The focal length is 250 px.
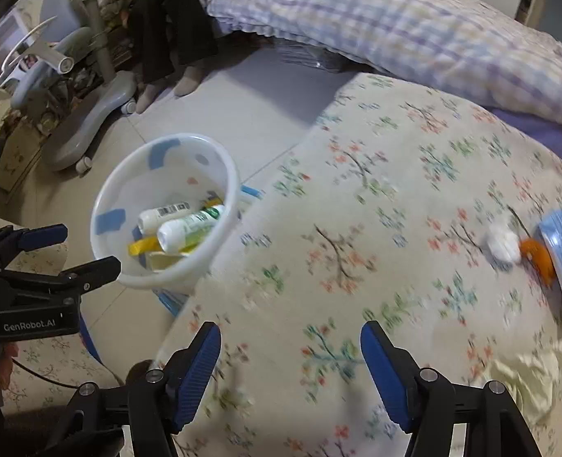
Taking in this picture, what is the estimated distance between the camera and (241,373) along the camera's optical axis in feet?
0.49

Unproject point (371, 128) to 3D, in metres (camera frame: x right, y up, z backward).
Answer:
(0.090, 0.105, -0.232)

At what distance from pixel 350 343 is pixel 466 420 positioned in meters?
0.10

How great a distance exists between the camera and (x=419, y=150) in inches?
8.29

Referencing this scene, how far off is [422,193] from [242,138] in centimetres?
57.7

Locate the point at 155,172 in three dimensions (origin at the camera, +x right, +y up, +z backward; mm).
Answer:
(-168, 80, -306)

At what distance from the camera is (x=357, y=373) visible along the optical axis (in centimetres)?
14.0

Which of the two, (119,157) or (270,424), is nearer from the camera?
(270,424)

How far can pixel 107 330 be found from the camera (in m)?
0.47

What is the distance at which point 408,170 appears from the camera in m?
0.20

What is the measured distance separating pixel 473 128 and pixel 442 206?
13.7 centimetres

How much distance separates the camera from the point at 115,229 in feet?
0.89

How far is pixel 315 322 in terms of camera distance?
0.16 meters

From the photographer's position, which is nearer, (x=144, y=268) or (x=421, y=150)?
(x=421, y=150)

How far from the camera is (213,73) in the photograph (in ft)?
2.86

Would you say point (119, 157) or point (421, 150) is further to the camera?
point (119, 157)

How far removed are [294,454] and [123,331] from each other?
1.727ft

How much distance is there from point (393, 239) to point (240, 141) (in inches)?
23.04

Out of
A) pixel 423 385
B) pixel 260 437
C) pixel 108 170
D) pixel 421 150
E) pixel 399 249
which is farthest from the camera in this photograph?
pixel 108 170

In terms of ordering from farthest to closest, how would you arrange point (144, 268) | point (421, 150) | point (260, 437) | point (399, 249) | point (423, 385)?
1. point (144, 268)
2. point (421, 150)
3. point (399, 249)
4. point (260, 437)
5. point (423, 385)

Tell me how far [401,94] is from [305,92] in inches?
22.53

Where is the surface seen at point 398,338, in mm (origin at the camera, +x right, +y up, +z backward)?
(80, -73, -146)

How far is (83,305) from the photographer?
508mm
